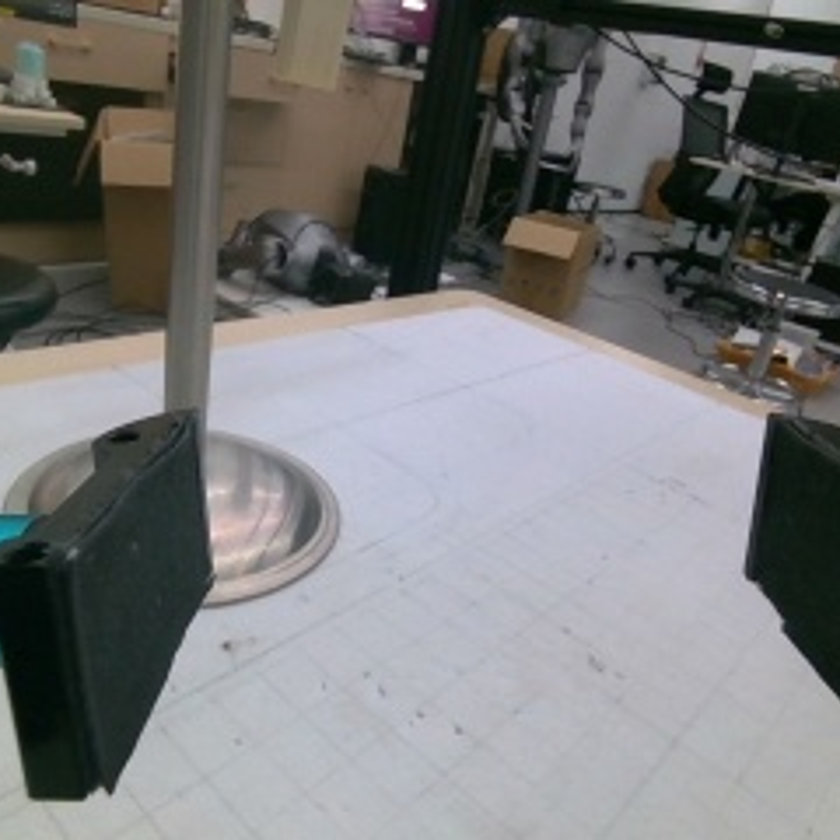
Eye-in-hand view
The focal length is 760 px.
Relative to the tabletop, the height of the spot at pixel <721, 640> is 0 millimetres.
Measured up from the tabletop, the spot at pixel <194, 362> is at 75 millimetres.
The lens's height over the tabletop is 204 millimetres.
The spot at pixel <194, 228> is 131 millimetres above the tabletop.
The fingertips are 152 millimetres off the tabletop.
